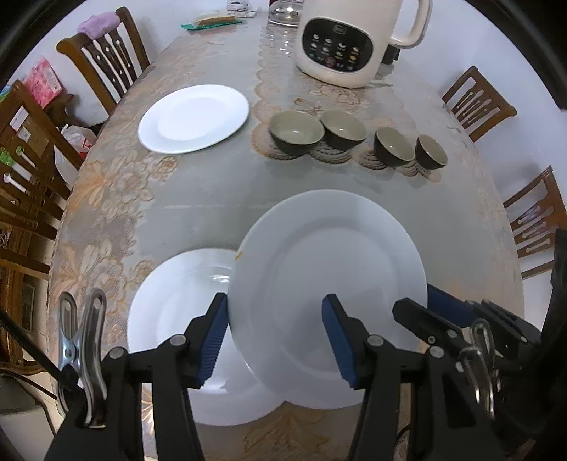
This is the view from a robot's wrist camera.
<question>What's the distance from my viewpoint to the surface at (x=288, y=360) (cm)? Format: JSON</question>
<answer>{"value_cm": 11.5}</answer>
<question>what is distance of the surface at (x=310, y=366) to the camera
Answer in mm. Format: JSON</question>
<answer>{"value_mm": 116}</answer>
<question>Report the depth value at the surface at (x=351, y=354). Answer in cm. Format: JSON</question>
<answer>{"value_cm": 7.1}</answer>
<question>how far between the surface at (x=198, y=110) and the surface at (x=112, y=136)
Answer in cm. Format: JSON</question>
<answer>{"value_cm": 14.0}</answer>
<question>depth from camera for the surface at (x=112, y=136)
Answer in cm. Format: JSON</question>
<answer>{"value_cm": 22.7}</answer>
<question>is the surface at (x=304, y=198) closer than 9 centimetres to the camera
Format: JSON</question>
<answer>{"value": false}</answer>
